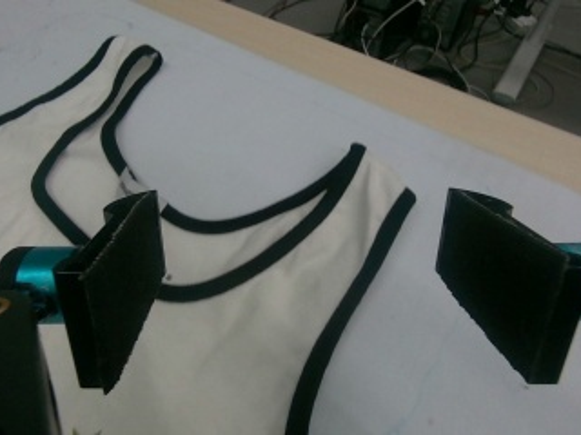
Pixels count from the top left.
Input: Which one is more in the foreground, the surface at (418,113) or the strap at (349,225)?
Output: The strap at (349,225) is closer.
Input: Please compare the surface at (384,169) and the surface at (480,26) and say which is nearer to the camera.
Output: It looks like the surface at (384,169) is nearer.
Input: Which is closer: the surface at (302,73), the surface at (82,334)?
Output: It's the surface at (82,334).
Input: Say how much deeper the surface at (449,127) sits than the surface at (104,274). Give it in millimeters.
Output: About 214 mm.
Input: In the actual world, the surface at (480,26) is how far from the strap at (349,225) in millimeters?
Output: Roughly 1678 mm.
